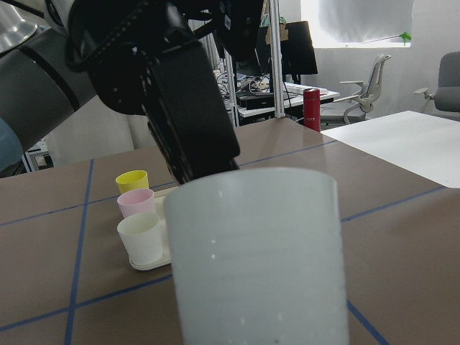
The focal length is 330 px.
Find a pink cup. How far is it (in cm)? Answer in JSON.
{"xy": [134, 201], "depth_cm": 73.4}
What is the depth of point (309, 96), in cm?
130.0
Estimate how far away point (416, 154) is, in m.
1.168
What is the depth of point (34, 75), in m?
0.286
